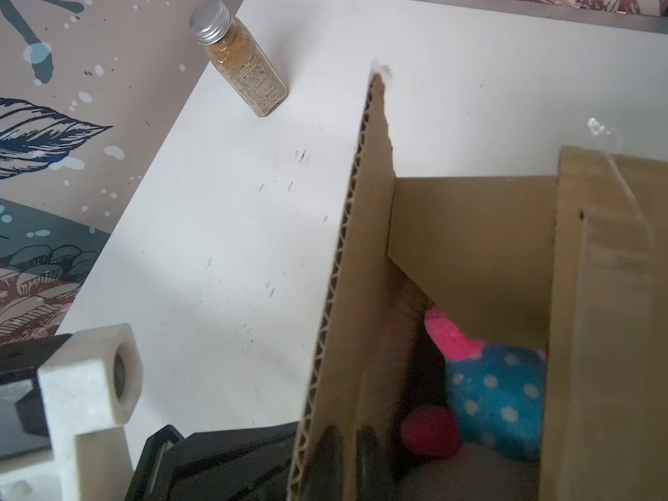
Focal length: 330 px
1. Estimate the true distance between the point at (195, 99) and the point at (27, 47). Answer in centimetres. Reply in plain English.
The distance separating the point at (195, 99) and the point at (27, 47) is roughly 18.1 cm.
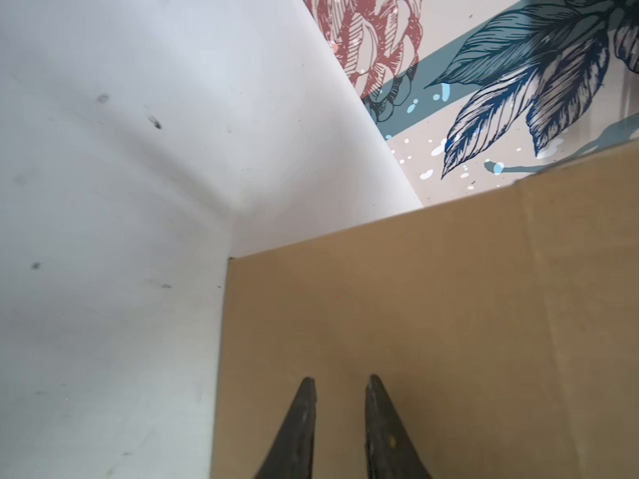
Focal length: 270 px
2. Estimate the true distance between the point at (207, 367) and the point at (105, 368). Answer in centimetres. Reply in plain English.
The distance separating the point at (207, 367) and the point at (105, 368) is roughly 4.8 cm.
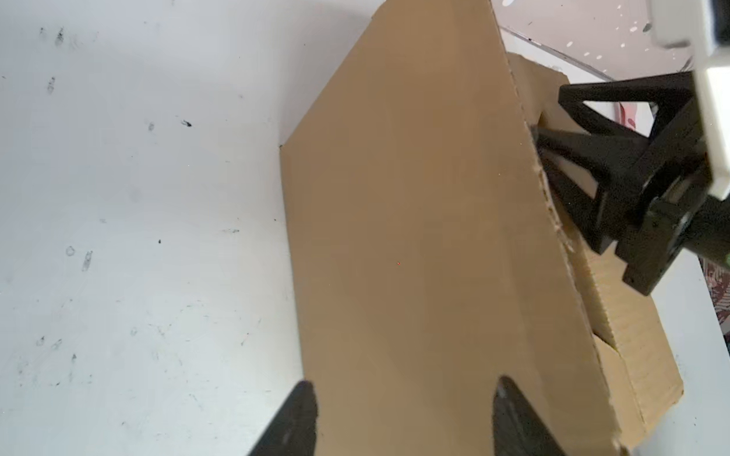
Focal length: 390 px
3. Estimate the true distance between the point at (95, 282) and the point at (265, 382). Answer in centimetres. Reply in plain English.
The distance separating the point at (95, 282) and the point at (265, 382) is roughly 12.4 cm.
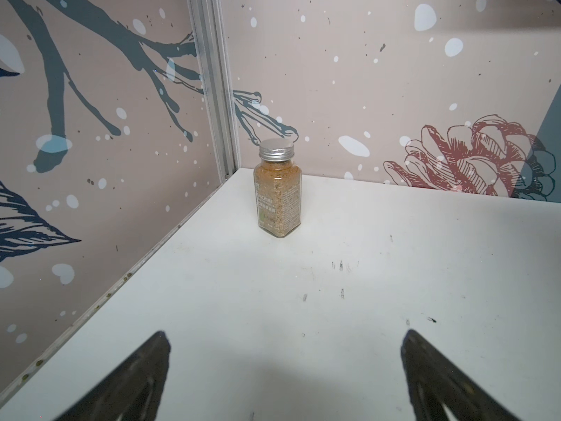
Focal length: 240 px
4. Estimate the true distance between the point at (347, 273) and the point at (500, 285). Answer in centimetres. Reply in plain English.
The distance separating the point at (347, 273) and the point at (500, 285) is roughly 16.1 cm.
